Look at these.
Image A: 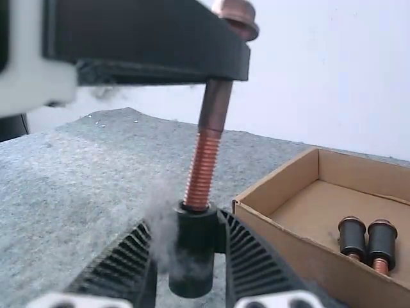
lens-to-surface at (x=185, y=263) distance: 10.8 centimetres
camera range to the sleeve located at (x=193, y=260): 10.8 centimetres
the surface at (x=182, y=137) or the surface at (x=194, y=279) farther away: The surface at (x=182, y=137)
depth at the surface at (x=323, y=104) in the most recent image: 41.3 centimetres
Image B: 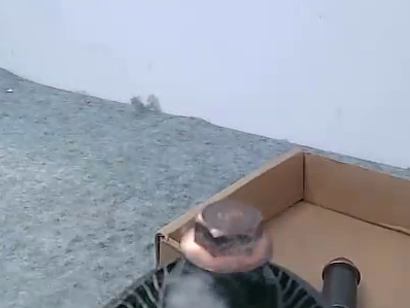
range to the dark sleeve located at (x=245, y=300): 10.0 centimetres
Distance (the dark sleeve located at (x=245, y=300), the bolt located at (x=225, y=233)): 1.8 centimetres
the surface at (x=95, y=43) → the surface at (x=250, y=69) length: 19.6 centimetres
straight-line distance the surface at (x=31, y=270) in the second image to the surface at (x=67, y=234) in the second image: 3.8 centimetres
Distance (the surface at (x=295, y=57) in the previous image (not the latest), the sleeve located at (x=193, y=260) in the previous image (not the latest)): 37.6 centimetres
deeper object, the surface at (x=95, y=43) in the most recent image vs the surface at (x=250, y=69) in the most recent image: The surface at (x=95, y=43) in the most recent image
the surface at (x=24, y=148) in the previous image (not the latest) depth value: 49.0 centimetres
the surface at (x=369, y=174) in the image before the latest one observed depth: 29.1 centimetres
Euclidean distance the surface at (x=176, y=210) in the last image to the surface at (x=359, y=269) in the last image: 13.0 centimetres
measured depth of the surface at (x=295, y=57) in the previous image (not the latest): 41.4 centimetres
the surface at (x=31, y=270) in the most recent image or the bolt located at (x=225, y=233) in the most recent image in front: The bolt located at (x=225, y=233) in the most recent image
